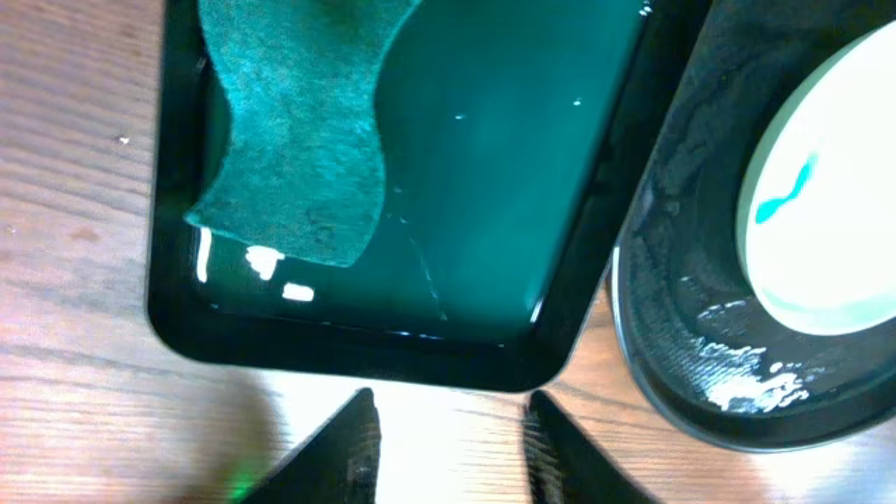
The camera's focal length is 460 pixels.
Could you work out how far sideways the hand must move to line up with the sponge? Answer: 2.4 inches left
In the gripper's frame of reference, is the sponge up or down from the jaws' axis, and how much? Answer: 0.6 inches up
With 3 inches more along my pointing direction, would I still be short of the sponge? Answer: Yes
